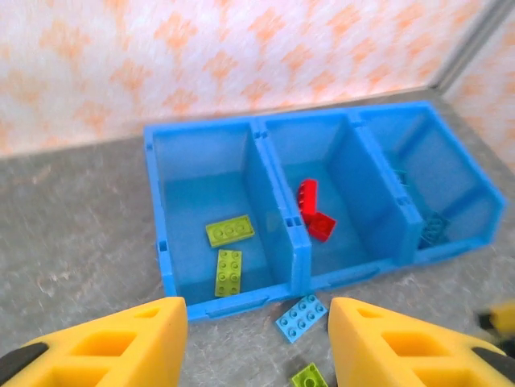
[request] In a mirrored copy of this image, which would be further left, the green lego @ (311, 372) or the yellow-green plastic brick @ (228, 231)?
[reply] the green lego
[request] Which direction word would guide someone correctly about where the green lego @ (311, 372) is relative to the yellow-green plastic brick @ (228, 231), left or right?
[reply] right
